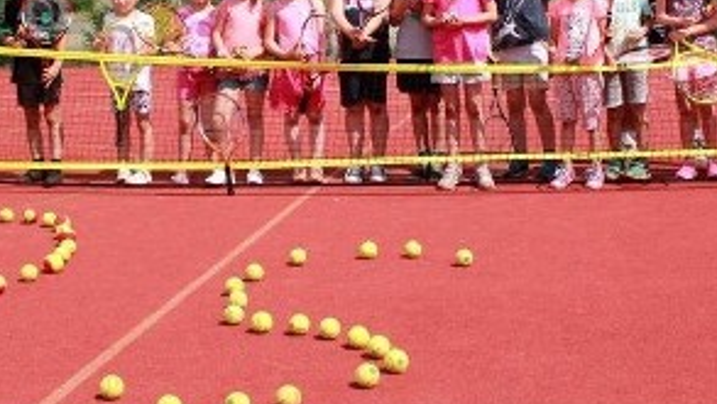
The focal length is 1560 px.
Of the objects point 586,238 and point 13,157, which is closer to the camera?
point 586,238

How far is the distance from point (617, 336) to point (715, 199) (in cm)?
359

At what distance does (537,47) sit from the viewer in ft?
35.0

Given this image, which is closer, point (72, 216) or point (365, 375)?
point (365, 375)

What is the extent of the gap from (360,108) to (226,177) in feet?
3.49

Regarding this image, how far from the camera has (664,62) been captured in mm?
10405

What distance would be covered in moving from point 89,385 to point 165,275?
2110mm

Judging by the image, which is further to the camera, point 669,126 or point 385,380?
point 669,126

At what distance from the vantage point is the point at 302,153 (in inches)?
500

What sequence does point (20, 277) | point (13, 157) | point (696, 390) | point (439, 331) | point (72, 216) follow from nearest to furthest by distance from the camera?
point (696, 390) → point (439, 331) → point (20, 277) → point (72, 216) → point (13, 157)

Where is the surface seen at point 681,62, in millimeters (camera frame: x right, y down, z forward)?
(2116, -912, 10153)

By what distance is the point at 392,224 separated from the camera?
9.37m

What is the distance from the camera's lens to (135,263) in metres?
8.47

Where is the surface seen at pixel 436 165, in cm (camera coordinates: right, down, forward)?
(54, -25, 1079)

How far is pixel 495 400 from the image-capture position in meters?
5.64

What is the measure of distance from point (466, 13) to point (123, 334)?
14.5 feet

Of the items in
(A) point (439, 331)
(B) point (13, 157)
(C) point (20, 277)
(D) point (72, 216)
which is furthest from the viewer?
(B) point (13, 157)

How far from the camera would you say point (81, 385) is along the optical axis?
6.05 meters

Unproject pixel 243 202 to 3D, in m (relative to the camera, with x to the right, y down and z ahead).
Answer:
(-0.77, 0.00, 10.47)

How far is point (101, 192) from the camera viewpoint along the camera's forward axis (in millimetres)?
11107

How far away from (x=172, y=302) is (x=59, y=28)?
491 centimetres

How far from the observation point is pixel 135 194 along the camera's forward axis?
10935 millimetres

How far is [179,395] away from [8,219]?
4.40m
